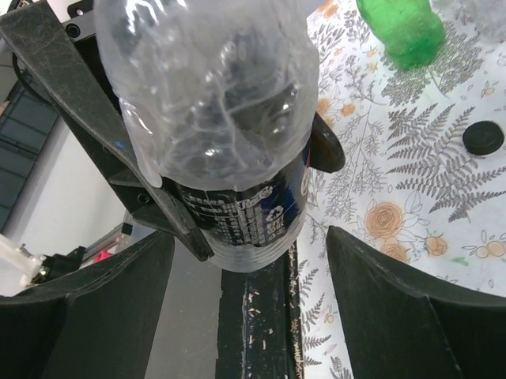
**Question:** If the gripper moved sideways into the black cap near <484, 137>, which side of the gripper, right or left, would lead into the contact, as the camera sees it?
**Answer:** Right.

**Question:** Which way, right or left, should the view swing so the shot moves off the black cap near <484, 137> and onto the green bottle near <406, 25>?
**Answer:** Left.

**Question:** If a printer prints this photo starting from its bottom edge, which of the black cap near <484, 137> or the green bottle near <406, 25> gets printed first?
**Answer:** The black cap.

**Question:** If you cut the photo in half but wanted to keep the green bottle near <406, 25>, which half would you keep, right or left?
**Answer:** Right.

